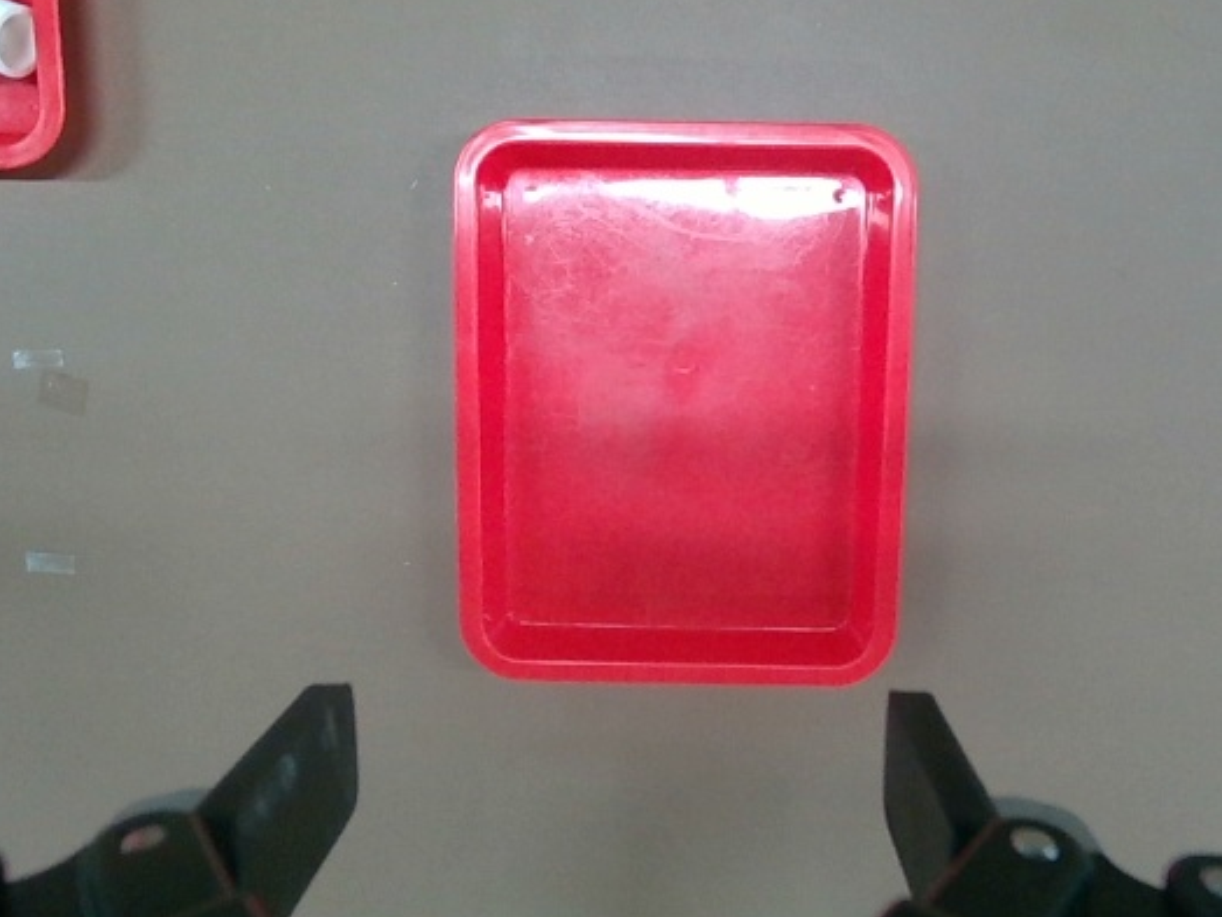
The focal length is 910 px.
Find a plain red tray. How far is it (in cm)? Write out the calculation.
Pixel: (686, 295)
Endpoints: (680, 679), (686, 124)
Size in pixels = √((686 - 680)² + (679 - 124)²) = 555 px
Physical size ≈ 32.9 cm
Depth = focal length × physical size / size in pixels = 910 × 32.9 / 555 = 53.9 cm
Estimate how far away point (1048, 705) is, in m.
0.579
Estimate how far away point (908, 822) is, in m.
0.132
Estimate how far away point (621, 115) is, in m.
0.538
